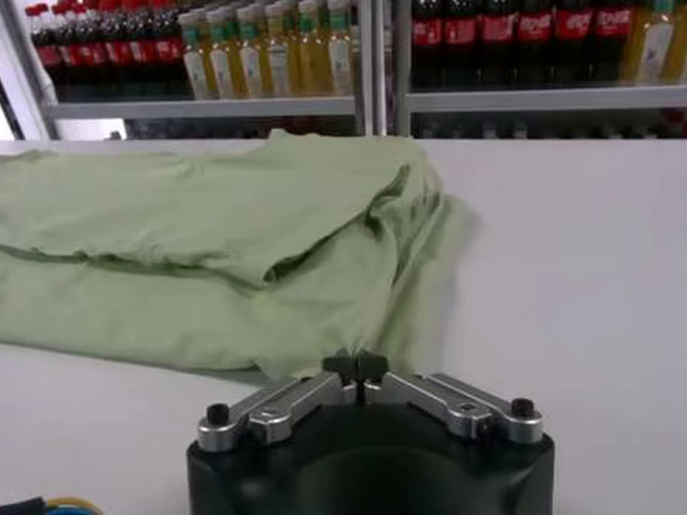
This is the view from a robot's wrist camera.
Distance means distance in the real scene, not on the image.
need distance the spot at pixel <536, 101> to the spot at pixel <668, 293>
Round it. 31in
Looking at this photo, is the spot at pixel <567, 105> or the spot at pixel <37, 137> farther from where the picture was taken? The spot at pixel <37, 137>
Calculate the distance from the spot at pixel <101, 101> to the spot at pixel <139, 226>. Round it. 40in
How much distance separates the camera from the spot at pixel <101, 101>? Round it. 48in
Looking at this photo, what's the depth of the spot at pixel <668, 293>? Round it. 11in
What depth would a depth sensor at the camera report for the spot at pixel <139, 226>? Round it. 15in
